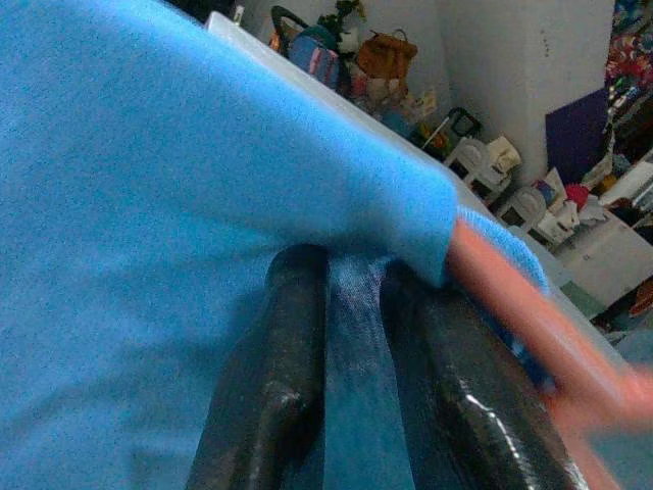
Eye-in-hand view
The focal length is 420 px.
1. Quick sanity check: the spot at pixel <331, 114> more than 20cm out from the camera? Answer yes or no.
No.
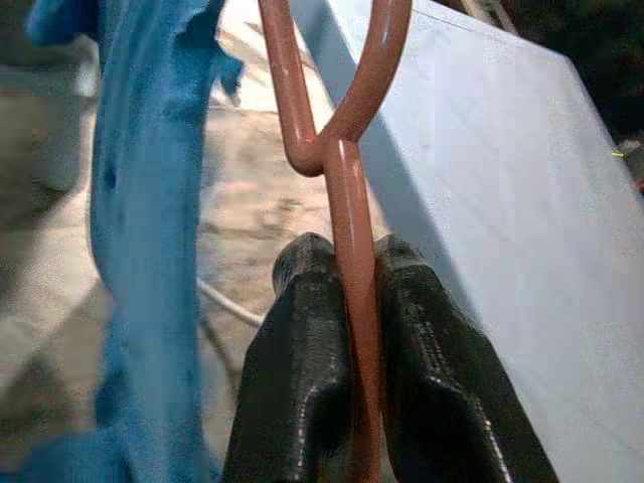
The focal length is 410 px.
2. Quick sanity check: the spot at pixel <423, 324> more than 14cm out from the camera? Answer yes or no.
No.
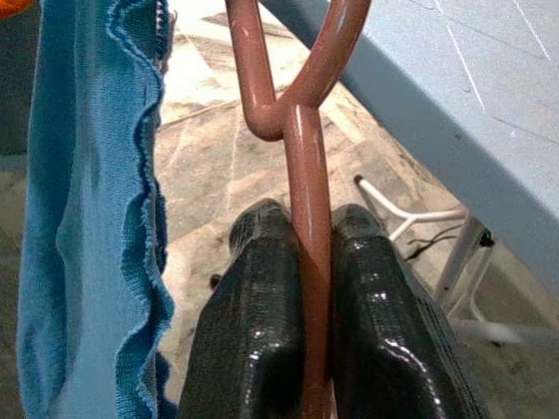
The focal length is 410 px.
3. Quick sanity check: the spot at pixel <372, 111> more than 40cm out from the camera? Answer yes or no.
No.
